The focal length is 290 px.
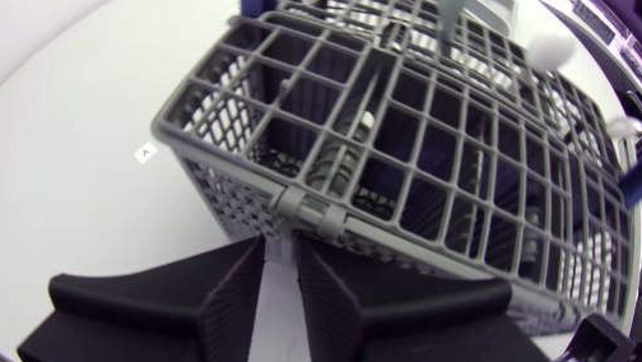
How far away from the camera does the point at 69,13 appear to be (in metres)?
0.29

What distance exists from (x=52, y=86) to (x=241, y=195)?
0.36m

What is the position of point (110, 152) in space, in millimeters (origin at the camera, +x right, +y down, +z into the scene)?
(-181, -23, 201)

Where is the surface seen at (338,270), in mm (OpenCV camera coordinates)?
(5, 22, 68)

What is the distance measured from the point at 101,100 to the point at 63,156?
7.4 centimetres

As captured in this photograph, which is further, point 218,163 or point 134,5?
point 134,5

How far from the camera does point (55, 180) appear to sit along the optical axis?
180 millimetres

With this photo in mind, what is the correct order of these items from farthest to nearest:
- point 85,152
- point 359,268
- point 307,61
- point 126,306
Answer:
point 85,152 → point 307,61 → point 359,268 → point 126,306

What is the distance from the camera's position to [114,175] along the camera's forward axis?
19.2cm

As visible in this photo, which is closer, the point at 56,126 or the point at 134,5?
the point at 56,126

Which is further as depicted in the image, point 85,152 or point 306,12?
point 85,152

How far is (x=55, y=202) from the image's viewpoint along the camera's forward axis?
0.563ft

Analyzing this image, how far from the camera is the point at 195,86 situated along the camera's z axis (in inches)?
3.44

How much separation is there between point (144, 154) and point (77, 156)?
0.08m

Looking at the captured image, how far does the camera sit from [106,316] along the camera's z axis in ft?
0.11

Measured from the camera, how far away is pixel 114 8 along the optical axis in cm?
31.8

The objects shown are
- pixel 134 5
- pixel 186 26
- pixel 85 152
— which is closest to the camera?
pixel 85 152

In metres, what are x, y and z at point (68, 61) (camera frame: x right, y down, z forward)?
(-0.337, -0.161, 0.253)

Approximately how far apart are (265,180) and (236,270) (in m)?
0.03

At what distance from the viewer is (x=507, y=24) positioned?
1.072ft

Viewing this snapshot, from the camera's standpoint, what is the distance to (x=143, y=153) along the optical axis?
205mm

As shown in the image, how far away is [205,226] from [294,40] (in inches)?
5.44

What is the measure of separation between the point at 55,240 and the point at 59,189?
0.162 ft
